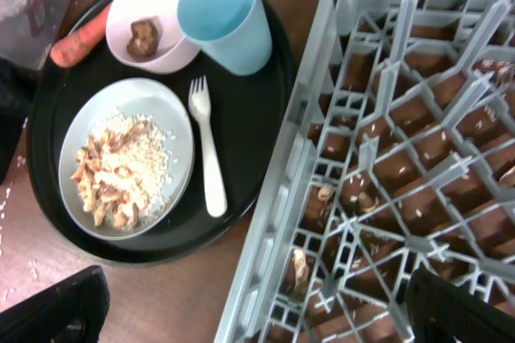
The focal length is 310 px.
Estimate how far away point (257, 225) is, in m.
0.206
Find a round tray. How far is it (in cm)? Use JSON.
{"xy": [250, 98], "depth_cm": 33.4}
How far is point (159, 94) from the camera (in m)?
0.361
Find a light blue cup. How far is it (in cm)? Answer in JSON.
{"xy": [222, 24], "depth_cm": 31.8}
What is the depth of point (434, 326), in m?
0.080
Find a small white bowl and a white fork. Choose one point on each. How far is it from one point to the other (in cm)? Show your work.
Small white bowl: pixel (177, 50), depth ≈ 32.4 cm
White fork: pixel (199, 103), depth ≈ 34.0 cm
Offset in the image plane ≈ 5.6 cm
Depth offset = 34.0 - 32.4 = 1.6 cm
Total distance = sqrt(offset in the image plane^2 + depth offset^2) = sqrt(5.6^2 + 1.6^2) = 5.8 cm
